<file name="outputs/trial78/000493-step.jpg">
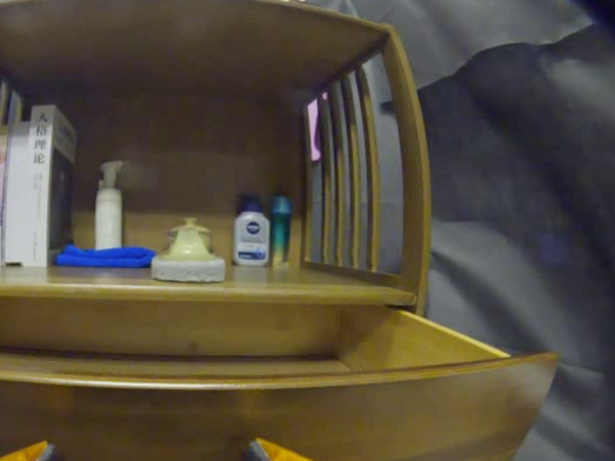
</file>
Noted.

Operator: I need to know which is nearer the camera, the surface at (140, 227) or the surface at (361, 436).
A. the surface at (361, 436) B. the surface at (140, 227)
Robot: A.
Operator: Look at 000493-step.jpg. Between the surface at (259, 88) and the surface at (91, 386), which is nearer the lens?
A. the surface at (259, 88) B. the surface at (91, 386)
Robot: B.
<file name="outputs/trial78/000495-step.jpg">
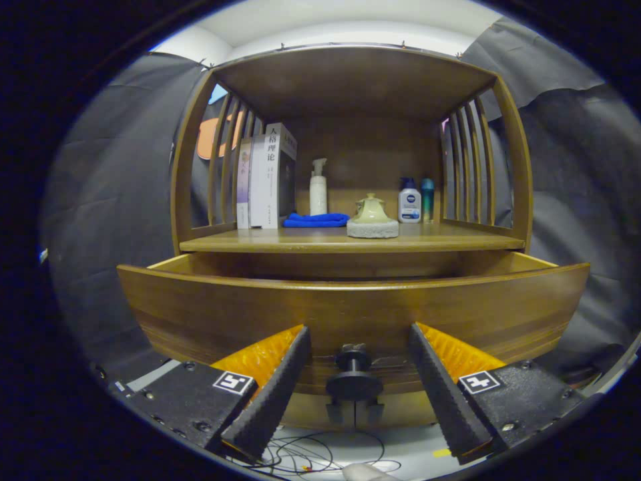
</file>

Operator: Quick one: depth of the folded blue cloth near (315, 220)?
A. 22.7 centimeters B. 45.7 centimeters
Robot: B.
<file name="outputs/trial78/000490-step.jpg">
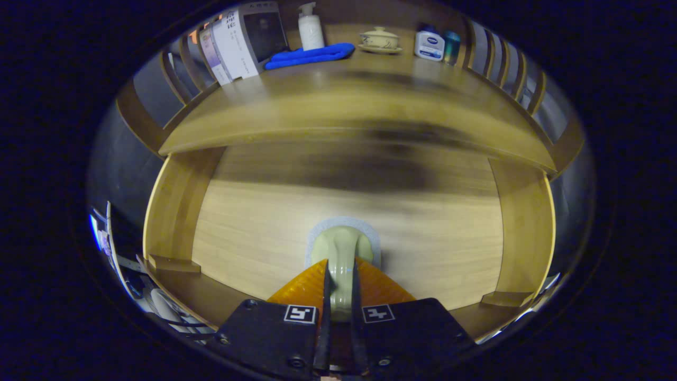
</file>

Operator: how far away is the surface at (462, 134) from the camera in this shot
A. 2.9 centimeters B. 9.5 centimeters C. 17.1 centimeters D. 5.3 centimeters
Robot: B.
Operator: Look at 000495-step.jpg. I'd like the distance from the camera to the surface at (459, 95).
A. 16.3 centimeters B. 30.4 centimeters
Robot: B.
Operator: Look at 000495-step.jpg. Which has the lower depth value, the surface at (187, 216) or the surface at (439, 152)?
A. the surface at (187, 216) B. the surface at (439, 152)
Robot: A.
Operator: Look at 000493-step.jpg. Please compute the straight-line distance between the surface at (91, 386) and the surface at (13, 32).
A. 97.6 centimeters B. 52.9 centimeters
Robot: B.
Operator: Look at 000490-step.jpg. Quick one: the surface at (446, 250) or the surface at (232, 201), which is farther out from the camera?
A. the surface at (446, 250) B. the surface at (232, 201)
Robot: B.
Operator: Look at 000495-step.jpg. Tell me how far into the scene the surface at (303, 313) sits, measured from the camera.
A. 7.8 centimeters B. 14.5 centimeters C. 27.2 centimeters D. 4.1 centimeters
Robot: B.
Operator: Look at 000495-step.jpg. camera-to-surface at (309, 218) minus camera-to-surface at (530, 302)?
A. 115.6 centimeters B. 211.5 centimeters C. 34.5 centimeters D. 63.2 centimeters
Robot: C.
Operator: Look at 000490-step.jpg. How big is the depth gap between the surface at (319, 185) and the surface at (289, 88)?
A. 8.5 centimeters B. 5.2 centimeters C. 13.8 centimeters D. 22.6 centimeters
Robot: A.
